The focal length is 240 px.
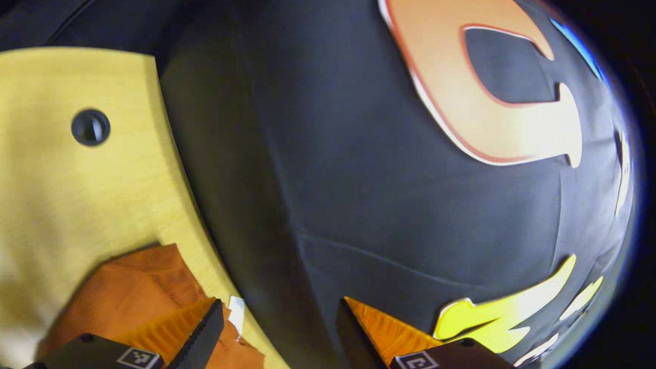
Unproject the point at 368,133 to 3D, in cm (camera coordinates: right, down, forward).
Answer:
(3.5, -4.9, 19.9)

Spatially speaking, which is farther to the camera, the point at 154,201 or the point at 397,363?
the point at 154,201

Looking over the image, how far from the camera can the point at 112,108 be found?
0.730ft

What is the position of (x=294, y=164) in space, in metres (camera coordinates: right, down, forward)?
(-0.030, -0.021, 0.216)

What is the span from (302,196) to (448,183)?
13.8 cm

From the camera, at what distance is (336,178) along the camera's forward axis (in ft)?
0.70

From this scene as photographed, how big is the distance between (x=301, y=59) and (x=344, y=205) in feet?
0.50

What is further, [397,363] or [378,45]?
[378,45]

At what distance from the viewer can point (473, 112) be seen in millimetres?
186

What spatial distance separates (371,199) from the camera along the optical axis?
215mm

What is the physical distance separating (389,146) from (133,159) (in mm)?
329

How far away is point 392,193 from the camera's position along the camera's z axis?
212 mm

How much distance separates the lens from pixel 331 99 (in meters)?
0.19

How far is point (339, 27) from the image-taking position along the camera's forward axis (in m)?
0.17

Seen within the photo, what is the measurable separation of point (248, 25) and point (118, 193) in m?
0.29

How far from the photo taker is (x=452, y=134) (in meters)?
0.19

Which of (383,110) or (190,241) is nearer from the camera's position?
(383,110)

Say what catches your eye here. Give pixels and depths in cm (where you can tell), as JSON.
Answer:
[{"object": "white tag", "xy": [235, 313]}, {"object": "orange knit garment", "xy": [147, 289]}, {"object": "pale wooden table", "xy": [35, 177]}, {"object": "black booth wall", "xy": [351, 177], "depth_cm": 21.2}]
